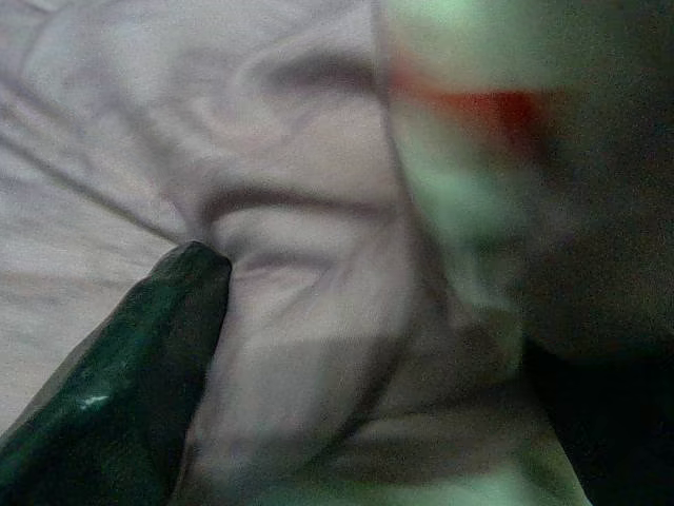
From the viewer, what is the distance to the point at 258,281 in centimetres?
8.7

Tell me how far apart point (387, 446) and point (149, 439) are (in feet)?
0.14

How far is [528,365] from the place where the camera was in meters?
0.08

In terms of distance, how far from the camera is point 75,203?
0.11 m

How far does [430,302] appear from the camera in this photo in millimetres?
76

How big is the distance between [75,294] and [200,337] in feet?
0.14

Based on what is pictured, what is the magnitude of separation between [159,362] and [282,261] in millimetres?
31

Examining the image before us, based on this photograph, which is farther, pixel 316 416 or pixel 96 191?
pixel 96 191

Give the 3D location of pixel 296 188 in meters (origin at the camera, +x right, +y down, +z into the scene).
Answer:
(-0.008, -0.012, 0.086)

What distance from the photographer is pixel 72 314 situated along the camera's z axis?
9.7 centimetres

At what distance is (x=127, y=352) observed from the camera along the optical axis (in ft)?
0.20

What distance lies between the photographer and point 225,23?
0.10 metres

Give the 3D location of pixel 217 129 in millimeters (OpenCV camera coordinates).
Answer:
(-27, -27, 95)

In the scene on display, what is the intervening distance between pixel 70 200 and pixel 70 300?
26mm

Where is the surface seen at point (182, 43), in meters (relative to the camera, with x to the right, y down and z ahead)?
(-0.036, -0.048, 0.099)

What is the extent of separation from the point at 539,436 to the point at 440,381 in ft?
0.08

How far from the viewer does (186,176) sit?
95 mm

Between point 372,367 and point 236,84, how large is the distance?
6.7 centimetres

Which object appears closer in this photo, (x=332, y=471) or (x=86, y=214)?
(x=332, y=471)

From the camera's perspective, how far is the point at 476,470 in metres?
0.08
